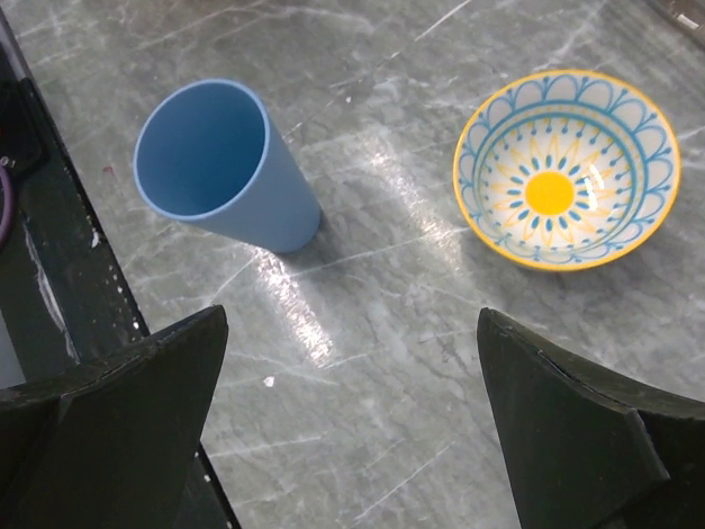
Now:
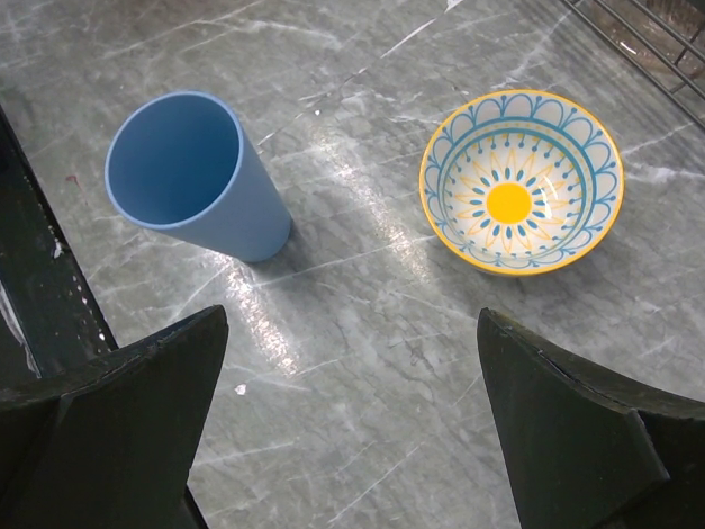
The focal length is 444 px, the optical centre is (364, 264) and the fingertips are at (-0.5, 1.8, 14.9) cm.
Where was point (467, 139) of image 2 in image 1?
[505, 124]
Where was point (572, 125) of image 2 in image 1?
[622, 108]
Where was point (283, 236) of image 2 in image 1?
[313, 227]
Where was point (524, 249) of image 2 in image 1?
[566, 242]
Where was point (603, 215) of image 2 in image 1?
[656, 206]
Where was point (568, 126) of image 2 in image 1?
[617, 109]
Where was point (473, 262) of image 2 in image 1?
[509, 256]
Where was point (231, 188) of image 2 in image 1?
[256, 179]
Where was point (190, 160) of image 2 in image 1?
[218, 150]
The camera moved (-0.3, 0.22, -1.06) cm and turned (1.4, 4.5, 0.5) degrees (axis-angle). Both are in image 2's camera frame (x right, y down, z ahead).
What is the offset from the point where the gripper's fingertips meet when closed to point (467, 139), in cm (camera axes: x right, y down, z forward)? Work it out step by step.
Match in image 1: (505, 124)
Lens distortion: small
Without the rotation = (505, 124) rotated by (-1.4, -4.5, -0.5) degrees = (465, 138)
Parallax in x = 465 - 467 = -2 px, too small to triangulate
Depth by eye ≈ 30.3 cm
Right of the camera = (x - centre x) × depth / focal length = (467 - 364) × 30.3 / 444 = 7.0 cm
Down from the camera = (y - centre y) × depth / focal length = (139 - 264) × 30.3 / 444 = -8.5 cm
From the fingertips = (right, down, depth) - fingertips = (7.0, -8.5, 30.3) - (-0.5, 1.8, 14.9) = (7.5, -10.3, 15.4) cm
Between the fingers? no
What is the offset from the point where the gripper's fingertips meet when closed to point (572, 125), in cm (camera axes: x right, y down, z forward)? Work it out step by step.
Match in image 1: (622, 108)
Lens distortion: small
Without the rotation = (622, 108) rotated by (-1.4, -4.5, -0.5) degrees = (574, 124)
Parallax in x = 574 - 572 = 2 px, too small to triangulate
Depth by eye ≈ 28.3 cm
Right of the camera = (x - centre x) × depth / focal length = (572 - 364) × 28.3 / 444 = 13.3 cm
Down from the camera = (y - centre y) × depth / focal length = (125 - 264) × 28.3 / 444 = -8.9 cm
From the fingertips = (right, down, depth) - fingertips = (13.3, -8.9, 28.3) - (-0.5, 1.8, 14.9) = (13.8, -10.7, 13.4) cm
Between the fingers? no
